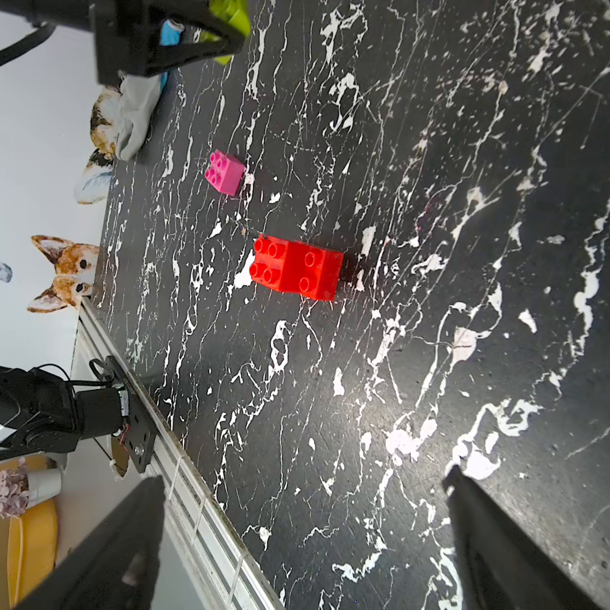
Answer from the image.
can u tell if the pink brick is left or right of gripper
left
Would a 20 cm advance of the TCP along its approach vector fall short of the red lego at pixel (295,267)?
no
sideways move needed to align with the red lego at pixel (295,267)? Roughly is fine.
left: 1 cm
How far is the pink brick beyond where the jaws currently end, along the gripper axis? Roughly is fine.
32 cm
